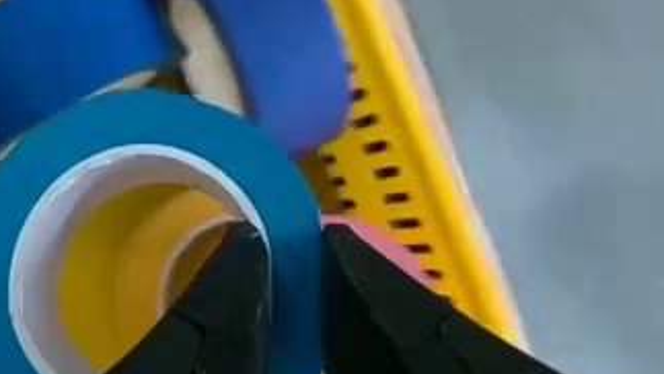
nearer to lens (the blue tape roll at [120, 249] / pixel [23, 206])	pixel [23, 206]
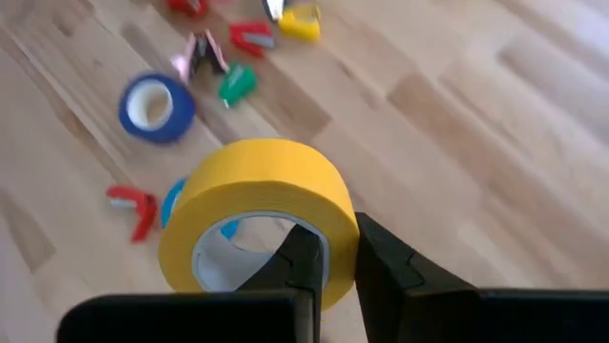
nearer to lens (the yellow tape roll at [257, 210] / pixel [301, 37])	yellow tape roll at [257, 210]
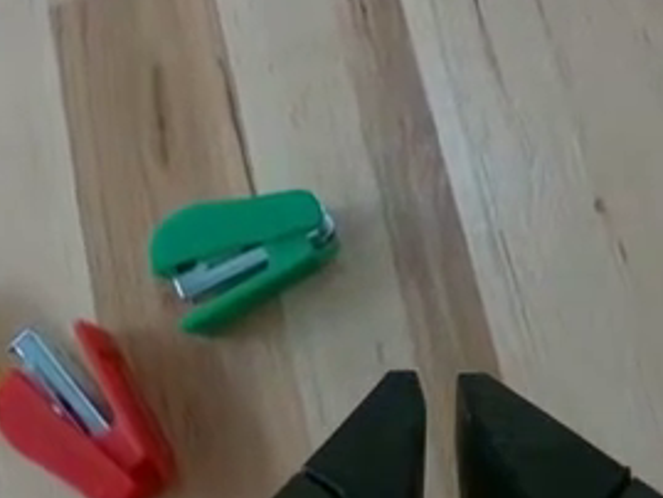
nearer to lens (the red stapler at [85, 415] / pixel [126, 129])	red stapler at [85, 415]
